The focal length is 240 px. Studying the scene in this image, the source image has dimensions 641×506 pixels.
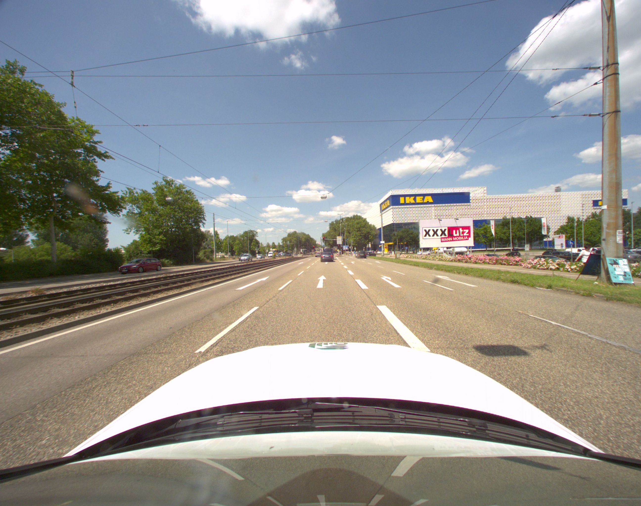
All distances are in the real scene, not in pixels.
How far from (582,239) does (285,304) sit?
4021 inches

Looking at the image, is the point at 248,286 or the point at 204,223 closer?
the point at 248,286

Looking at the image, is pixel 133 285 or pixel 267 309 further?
pixel 133 285

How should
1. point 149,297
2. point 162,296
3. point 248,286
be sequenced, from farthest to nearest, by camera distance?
1. point 248,286
2. point 149,297
3. point 162,296

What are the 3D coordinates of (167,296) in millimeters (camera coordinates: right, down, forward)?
(-5458, 1522, 8324)

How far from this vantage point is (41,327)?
5230 mm

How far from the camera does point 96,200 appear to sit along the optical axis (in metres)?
24.0

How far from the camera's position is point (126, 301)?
8.15m

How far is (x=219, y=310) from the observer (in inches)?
251

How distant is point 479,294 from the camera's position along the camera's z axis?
8.06m

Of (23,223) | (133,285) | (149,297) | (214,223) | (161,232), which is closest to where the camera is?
(149,297)

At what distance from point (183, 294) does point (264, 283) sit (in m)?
3.52

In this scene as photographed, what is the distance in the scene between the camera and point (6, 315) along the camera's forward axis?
6.31 meters

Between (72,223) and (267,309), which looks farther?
(72,223)

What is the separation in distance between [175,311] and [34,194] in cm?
2703

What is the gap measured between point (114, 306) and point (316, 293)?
20.6 feet

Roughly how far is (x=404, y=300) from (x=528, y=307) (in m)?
3.00

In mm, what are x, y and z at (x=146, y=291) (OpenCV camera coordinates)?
(-8024, 1756, 10783)

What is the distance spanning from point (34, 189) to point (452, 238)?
155 feet

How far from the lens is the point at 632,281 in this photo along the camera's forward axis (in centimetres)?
929

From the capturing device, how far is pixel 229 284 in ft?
39.1

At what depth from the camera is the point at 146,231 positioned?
35.9 metres

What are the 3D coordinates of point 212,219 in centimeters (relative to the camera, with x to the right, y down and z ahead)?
(-2894, -824, 6173)
